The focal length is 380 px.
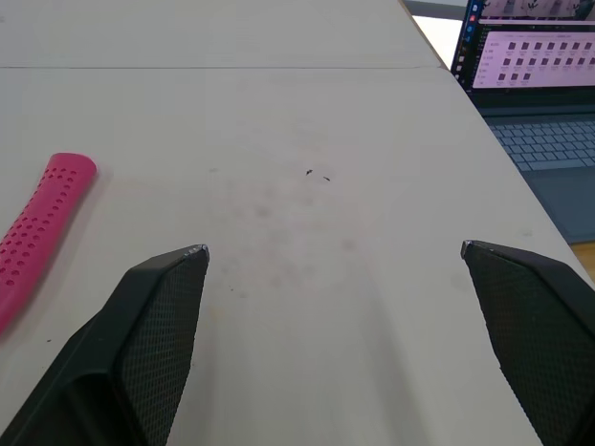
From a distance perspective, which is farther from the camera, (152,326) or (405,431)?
(405,431)

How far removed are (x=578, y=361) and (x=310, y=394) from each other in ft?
0.31

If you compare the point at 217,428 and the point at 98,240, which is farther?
the point at 98,240

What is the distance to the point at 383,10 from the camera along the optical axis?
0.39 meters

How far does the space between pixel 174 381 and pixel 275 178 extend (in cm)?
14.9

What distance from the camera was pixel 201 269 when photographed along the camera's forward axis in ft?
0.32

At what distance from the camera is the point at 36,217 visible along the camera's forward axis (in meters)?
0.17

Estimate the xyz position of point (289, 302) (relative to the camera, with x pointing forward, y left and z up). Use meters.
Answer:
(0.162, 0.003, -0.034)

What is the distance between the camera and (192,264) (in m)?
0.09

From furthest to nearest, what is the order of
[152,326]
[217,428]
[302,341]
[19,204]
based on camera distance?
[19,204] → [302,341] → [217,428] → [152,326]

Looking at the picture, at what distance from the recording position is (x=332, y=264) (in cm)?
17.7

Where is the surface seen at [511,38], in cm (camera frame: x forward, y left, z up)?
(58.8, -34.2, 29.5)

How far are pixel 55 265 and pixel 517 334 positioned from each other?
0.581ft

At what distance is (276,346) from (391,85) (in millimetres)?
227

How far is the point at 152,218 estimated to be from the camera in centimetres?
18.7

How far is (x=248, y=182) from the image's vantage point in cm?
20.9

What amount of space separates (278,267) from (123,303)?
0.11m

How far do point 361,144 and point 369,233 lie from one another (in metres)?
0.07

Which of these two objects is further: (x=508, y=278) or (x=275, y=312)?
(x=275, y=312)

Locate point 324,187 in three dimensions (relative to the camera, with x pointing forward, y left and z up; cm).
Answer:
(21.1, -1.5, 2.0)

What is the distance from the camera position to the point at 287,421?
129 mm

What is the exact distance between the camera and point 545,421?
0.07 m

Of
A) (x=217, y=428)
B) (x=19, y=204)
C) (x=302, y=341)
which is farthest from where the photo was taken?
(x=19, y=204)
